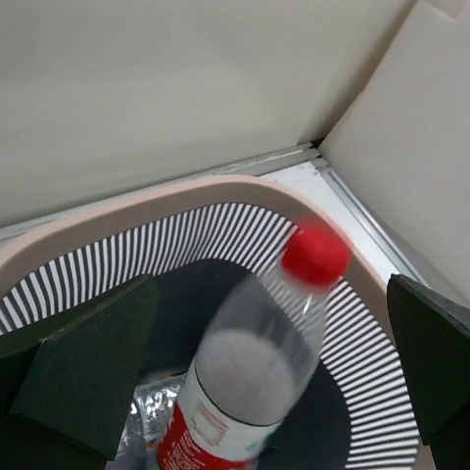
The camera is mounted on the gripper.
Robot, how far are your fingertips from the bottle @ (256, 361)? Distance is 6.4 cm.
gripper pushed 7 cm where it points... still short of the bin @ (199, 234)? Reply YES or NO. YES
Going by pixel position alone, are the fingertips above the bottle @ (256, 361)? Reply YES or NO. YES.
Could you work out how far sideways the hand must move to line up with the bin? It comes to 6.3 cm left.
